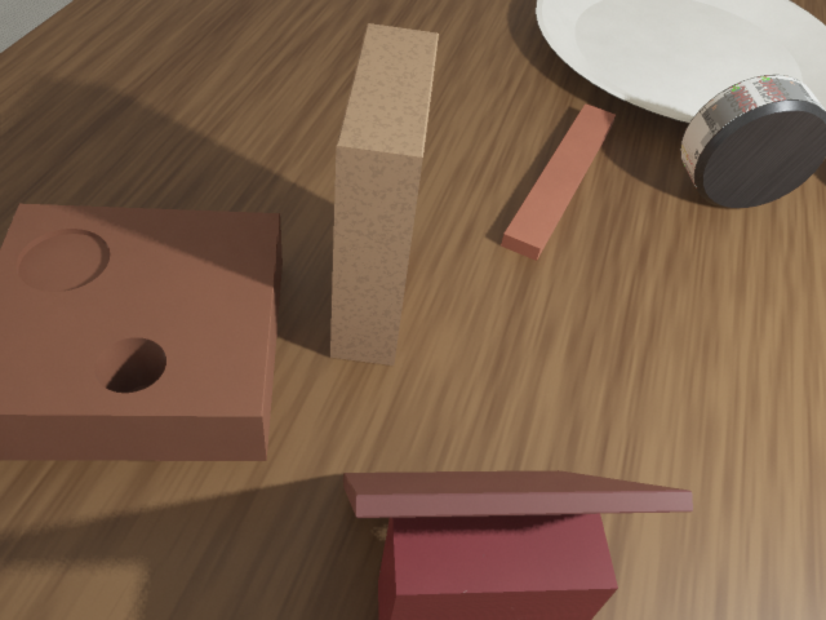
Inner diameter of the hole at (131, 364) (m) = 0.030
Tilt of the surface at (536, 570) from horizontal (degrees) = 0
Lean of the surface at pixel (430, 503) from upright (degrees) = 60
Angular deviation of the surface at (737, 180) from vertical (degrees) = 0
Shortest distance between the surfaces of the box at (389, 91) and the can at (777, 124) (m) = 0.184
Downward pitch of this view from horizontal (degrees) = 49
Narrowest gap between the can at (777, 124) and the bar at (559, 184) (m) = 0.054
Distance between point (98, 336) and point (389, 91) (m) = 0.169
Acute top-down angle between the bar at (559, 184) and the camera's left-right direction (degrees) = 63
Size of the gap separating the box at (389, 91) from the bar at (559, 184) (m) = 0.056
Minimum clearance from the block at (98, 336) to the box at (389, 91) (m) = 0.028
